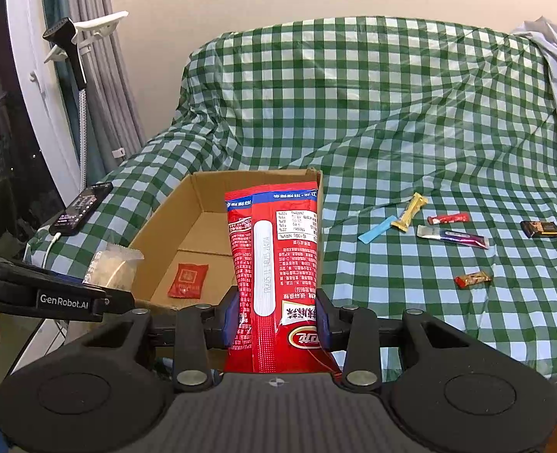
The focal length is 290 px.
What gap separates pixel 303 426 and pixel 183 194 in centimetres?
57.0

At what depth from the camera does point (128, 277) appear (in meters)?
0.207

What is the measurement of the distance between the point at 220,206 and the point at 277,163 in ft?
0.823

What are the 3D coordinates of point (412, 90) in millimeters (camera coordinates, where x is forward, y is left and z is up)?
(665, -364, 370)

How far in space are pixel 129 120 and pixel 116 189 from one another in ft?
2.309

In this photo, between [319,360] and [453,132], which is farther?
[453,132]

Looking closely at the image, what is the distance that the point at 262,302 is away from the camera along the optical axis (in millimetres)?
131

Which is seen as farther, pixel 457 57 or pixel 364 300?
pixel 457 57

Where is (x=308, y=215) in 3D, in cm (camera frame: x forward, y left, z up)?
(15.5, -1.6, 0.6)

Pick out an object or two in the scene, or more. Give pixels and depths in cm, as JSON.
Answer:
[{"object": "box", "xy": [199, 203], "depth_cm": 63.2}, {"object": "yellow bar", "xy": [410, 211], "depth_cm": 56.8}, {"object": "lamp stand", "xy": [76, 56], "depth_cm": 61.6}, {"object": "green checked cloth", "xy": [396, 122], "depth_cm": 65.5}, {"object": "tall red snack bag", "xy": [276, 261], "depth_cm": 14.2}]

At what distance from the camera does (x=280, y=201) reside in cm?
16.0

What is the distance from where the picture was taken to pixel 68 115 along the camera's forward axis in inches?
32.18

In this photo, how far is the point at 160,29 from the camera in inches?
33.36

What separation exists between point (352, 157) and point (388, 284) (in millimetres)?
362

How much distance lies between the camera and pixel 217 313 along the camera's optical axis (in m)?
0.101

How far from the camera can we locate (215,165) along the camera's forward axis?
0.781 meters

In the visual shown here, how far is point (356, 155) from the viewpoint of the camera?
0.693m
